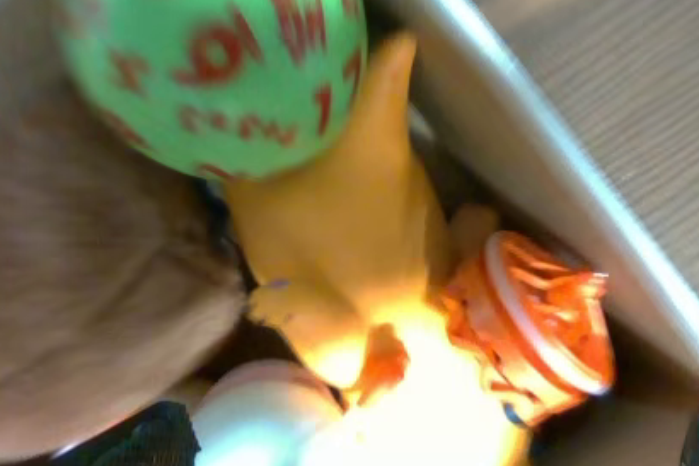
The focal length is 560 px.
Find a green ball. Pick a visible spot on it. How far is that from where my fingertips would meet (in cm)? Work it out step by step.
Where the fingertips would meet: pixel (422, 434), depth ≈ 9.5 cm
Green ball: pixel (210, 23), depth ≈ 10.5 cm
Ahead = object depth - fingertip depth = 10.5 - 9.5 = 1.0 cm
Right of the fingertips ≈ -4.0 cm
Down from the fingertips ≈ -7.4 cm
Total distance = √(ahead² + right² + down²) = √(1.0² + (-4.0)² + (-7.4)²) = 8.5 cm
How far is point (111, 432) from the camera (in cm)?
7.9
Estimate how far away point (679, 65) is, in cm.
22.4
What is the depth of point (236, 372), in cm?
14.4
